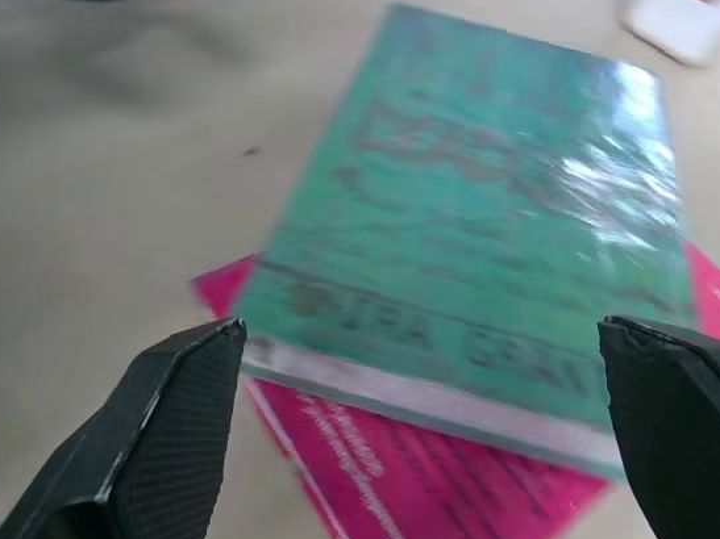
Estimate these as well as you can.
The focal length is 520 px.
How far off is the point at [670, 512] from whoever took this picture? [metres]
0.072 m or so.
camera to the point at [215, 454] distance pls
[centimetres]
It's 8.3 cm away.
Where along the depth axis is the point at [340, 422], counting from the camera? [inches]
That's 6.4 in.
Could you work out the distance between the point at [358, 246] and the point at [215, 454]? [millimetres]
Roughly 105 mm in a straight line.
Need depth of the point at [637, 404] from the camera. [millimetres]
The depth is 83 mm.
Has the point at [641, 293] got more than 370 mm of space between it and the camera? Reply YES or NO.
NO
